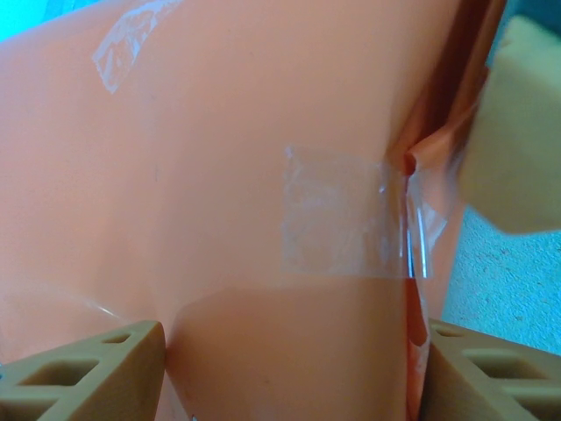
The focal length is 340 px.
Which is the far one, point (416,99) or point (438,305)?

point (438,305)

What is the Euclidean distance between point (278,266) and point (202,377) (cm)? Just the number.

3.5

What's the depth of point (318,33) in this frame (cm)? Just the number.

9.2

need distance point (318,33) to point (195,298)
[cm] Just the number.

7.8

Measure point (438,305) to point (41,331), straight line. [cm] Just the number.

13.8

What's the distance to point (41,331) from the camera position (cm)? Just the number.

11.9

